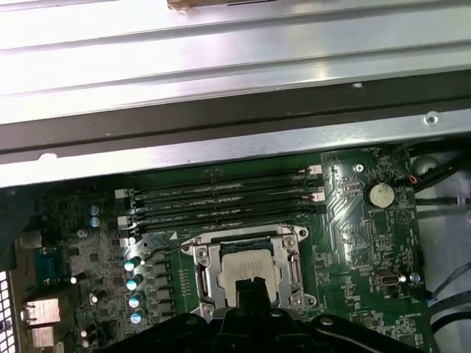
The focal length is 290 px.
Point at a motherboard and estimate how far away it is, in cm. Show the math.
Pixel: (149, 248)
Edges: (37, 281), (420, 247)
Apparent size = sqrt((420 - 37)^2 + (281 - 247)^2) = 385 px
Physical size ≈ 30.5 cm
Depth = focal length * physical size / apparent size = 290 * 30.5 / 385 = 23.0 cm
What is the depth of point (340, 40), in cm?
26.3
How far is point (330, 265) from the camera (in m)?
0.236
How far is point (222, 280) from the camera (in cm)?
22.7
